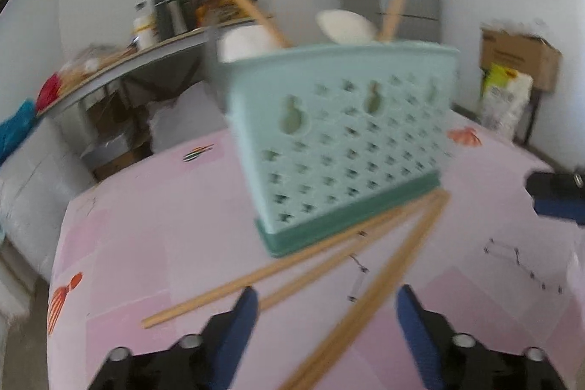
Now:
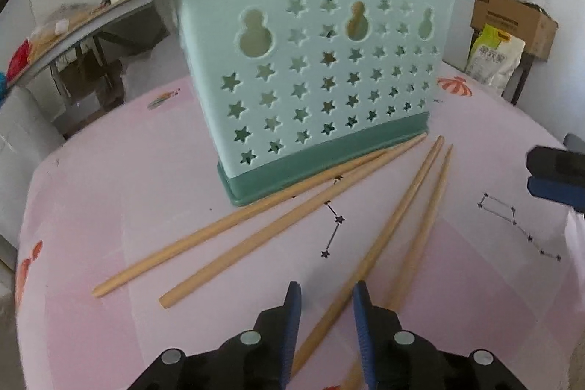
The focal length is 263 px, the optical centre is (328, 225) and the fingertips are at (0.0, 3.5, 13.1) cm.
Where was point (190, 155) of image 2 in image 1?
[227, 209]
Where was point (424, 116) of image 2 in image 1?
[435, 173]
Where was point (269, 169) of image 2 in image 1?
[303, 227]
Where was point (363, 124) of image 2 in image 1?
[382, 185]
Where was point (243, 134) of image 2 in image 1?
[281, 197]
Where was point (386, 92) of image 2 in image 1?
[400, 156]
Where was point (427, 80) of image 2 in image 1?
[436, 141]
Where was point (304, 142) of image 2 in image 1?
[332, 204]
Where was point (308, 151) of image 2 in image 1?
[336, 211]
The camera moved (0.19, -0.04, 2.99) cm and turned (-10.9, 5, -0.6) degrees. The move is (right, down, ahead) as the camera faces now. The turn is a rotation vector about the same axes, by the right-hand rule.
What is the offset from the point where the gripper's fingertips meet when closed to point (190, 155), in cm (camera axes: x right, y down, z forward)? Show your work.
In image 1: (227, 209)
Lens distortion: too large to triangulate
Estimated depth ≈ 20.4 cm
Right of the camera ≈ -12.3 cm
Down from the camera ≈ -6.1 cm
From the fingertips = (right, down, depth) − fingertips = (-12.3, -6.1, 20.4) − (0.0, 3.5, 13.1) = (-12.3, -9.6, 7.3) cm
Would the fingertips close on that exact spot? no
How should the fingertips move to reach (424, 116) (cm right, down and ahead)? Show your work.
In image 1: (435, 173)
Lens distortion: too large to triangulate
Estimated depth ≈ 20.9 cm
Right of the camera ≈ 8.5 cm
Down from the camera ≈ -9.7 cm
From the fingertips = (right, down, depth) − fingertips = (8.5, -9.7, 20.9) − (0.0, 3.5, 13.1) = (8.5, -13.2, 7.8) cm
Would the fingertips close on that exact spot? no
